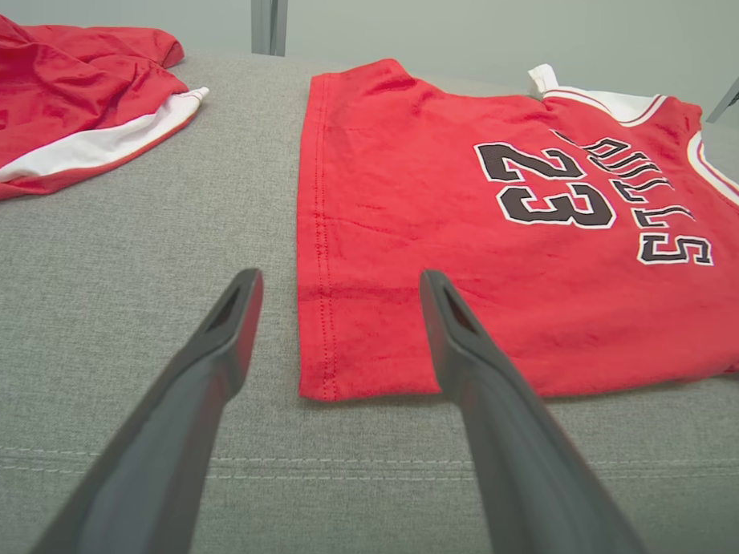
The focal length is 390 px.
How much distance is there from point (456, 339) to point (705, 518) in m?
0.25

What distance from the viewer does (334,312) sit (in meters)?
0.20

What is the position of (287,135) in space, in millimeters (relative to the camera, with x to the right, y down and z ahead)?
(-62, -109, 292)

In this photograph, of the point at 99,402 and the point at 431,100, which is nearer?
the point at 99,402

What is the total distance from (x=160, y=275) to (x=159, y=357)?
0.150 ft

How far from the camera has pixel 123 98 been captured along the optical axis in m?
0.27

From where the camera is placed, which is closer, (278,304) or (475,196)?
(278,304)

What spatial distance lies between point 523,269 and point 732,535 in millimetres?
194

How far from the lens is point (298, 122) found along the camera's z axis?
0.31 metres

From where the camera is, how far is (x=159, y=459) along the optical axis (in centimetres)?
6.0

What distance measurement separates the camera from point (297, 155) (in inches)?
10.93

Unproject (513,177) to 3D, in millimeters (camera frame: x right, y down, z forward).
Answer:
(107, -74, 301)

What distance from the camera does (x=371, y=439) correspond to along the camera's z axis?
0.634ft

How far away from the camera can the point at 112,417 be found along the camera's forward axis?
0.563 ft

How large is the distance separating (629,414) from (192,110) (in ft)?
1.14

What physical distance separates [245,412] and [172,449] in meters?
0.13

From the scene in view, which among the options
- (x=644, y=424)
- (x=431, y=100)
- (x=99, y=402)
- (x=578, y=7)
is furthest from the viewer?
(x=578, y=7)

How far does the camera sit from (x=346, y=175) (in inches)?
10.47

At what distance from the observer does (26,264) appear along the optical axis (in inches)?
7.55

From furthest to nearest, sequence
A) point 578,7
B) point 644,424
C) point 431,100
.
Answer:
point 578,7
point 431,100
point 644,424

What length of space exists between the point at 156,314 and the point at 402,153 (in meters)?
0.20

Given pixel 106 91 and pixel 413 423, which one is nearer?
pixel 413 423

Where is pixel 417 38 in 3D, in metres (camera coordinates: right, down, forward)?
(0.089, -0.443, 0.719)
